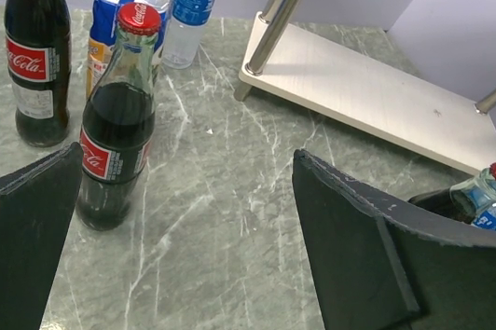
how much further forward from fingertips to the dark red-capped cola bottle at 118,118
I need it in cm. ~9.0 centimeters
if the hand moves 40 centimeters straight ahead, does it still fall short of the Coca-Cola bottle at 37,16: no
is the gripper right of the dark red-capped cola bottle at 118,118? yes
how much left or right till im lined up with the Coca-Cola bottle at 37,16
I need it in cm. left by 14.3 centimeters
